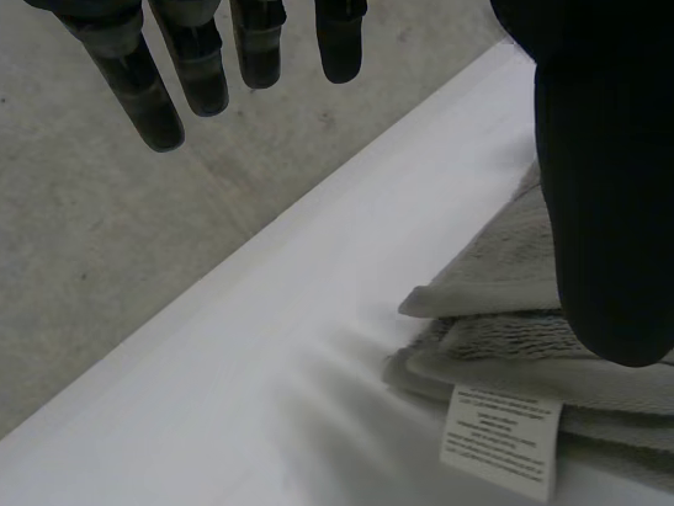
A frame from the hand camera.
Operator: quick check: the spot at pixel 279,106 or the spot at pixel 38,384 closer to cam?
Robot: spot at pixel 38,384
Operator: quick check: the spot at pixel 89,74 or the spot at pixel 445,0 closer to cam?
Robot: spot at pixel 89,74
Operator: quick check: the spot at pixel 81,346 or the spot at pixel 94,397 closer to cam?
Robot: spot at pixel 94,397
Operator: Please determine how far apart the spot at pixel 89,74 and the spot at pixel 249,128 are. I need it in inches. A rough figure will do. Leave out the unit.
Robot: 8
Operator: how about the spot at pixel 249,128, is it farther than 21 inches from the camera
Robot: Yes
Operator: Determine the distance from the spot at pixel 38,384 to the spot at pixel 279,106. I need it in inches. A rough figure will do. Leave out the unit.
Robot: 20
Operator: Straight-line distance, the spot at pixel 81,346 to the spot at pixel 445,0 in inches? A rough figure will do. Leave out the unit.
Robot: 32
